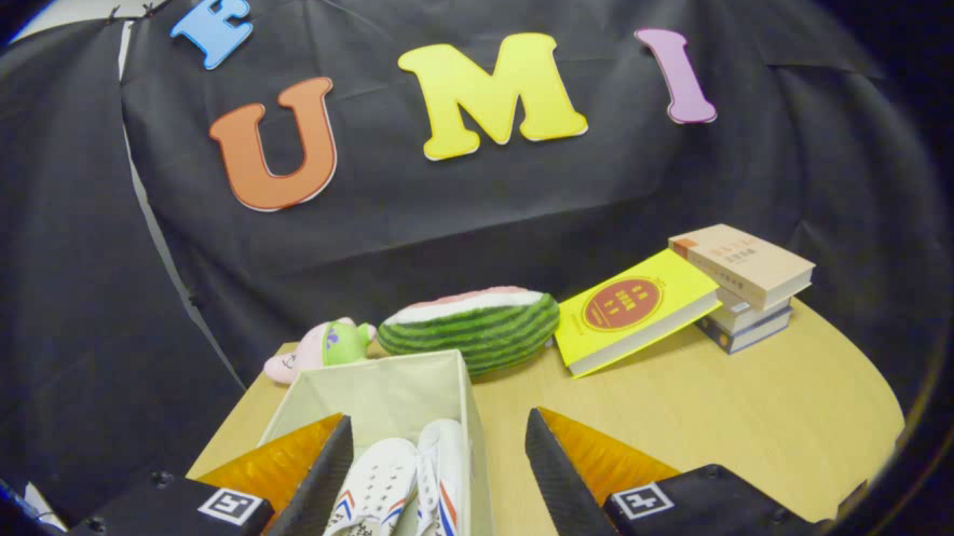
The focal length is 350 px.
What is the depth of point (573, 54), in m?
0.561
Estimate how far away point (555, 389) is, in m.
0.477
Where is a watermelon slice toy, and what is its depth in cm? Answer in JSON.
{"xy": [477, 324], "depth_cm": 48.7}
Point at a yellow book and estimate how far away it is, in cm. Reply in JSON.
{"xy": [634, 313], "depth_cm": 48.0}
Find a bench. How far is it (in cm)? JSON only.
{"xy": [704, 415], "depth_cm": 31.3}
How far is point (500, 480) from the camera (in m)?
0.336
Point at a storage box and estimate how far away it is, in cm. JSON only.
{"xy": [391, 394], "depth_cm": 35.6}
